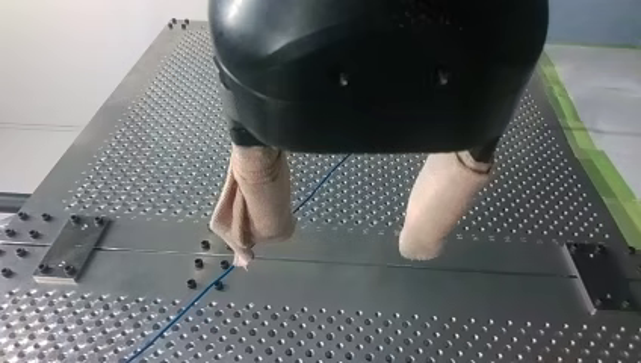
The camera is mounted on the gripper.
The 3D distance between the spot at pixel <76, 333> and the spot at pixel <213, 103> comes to 46.4 centimetres.
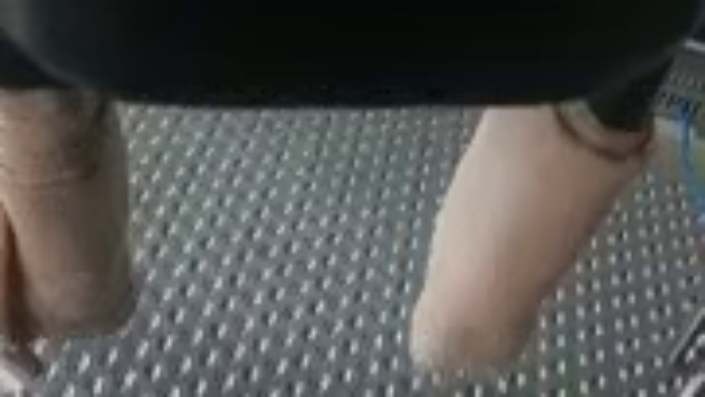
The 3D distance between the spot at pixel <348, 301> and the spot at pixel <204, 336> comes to 8.5 centimetres.
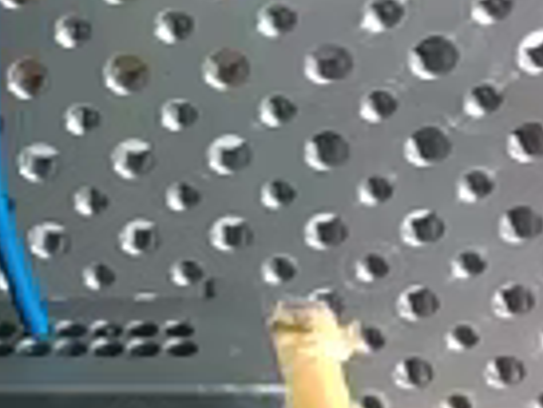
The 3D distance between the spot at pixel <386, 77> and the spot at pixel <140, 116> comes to 5.0 centimetres.
